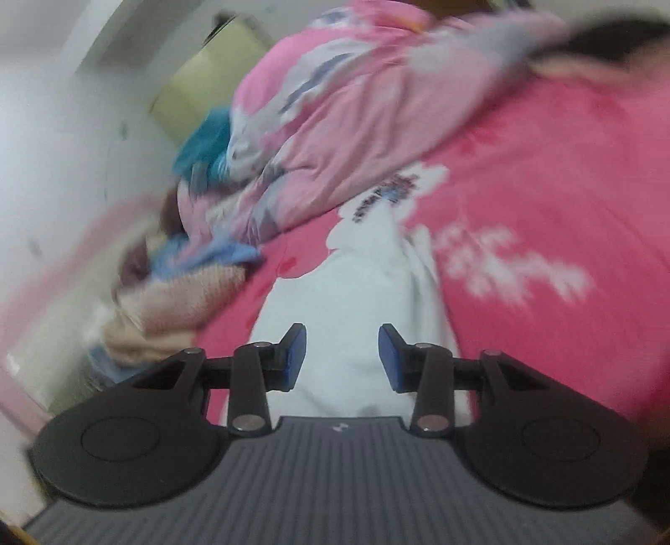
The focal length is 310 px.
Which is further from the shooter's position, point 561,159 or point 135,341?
point 135,341

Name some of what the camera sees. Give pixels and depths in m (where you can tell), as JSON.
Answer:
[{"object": "folded white garment", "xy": [348, 302]}, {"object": "rumpled pink quilt", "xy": [356, 118], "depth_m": 0.634}, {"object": "pink floral blanket", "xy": [545, 201], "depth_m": 0.257}]

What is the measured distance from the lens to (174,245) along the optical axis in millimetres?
1330

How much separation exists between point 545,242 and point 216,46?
2.569m

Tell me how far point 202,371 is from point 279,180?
0.809 metres

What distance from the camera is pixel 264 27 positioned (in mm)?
2135

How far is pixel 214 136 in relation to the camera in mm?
1026

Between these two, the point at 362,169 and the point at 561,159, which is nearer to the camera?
the point at 561,159

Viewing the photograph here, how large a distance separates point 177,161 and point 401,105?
0.945 meters

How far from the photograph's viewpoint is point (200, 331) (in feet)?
2.267

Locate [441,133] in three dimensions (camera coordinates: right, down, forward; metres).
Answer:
(0.188, -0.235, 0.532)

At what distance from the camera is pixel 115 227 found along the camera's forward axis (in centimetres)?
138.0

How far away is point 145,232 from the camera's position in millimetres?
1470

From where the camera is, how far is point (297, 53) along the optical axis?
2.590 feet

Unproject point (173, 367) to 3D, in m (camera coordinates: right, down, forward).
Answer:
(-0.050, 0.032, 0.080)

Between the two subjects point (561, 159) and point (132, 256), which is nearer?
point (561, 159)

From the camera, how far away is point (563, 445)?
0.132 ft

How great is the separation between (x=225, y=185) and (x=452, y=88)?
2.949 ft
